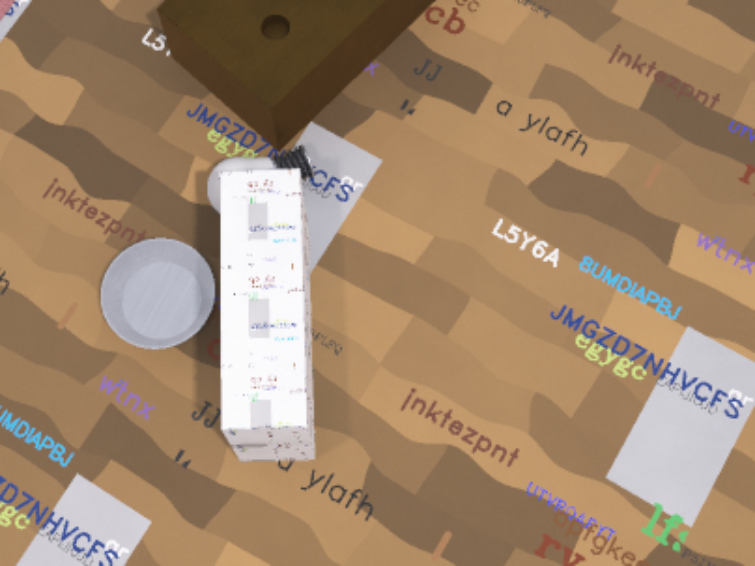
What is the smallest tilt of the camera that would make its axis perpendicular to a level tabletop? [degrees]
17 degrees
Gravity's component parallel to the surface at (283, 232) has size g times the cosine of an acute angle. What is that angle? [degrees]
90 degrees
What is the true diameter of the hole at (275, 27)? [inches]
0.8 inches
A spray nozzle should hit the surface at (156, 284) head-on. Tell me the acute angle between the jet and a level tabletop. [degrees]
90 degrees
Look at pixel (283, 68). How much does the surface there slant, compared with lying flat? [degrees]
0 degrees
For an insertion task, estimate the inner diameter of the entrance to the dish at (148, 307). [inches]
3.1 inches
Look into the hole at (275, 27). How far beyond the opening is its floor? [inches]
0.5 inches
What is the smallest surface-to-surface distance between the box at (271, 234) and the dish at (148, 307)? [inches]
0.6 inches
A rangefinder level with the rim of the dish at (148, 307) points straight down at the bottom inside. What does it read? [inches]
0.7 inches
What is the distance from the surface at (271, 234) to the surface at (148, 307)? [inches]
6.2 inches
